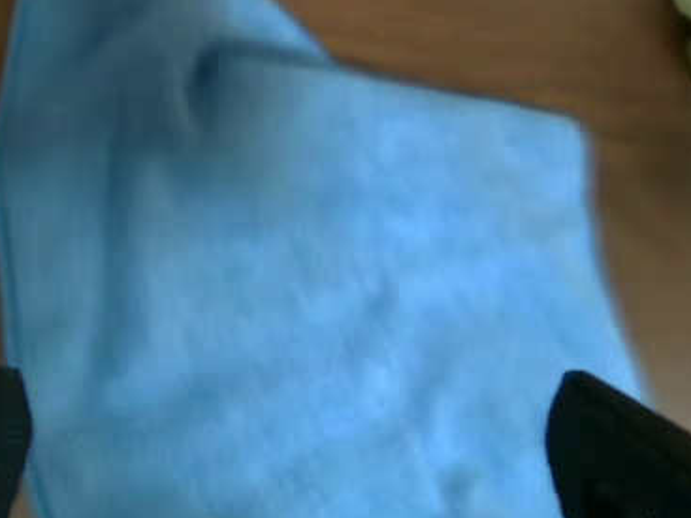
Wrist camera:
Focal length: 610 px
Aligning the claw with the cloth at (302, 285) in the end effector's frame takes 0.8 cm to the right and 7.4 cm down.
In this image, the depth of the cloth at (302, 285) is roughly 24.9 cm.
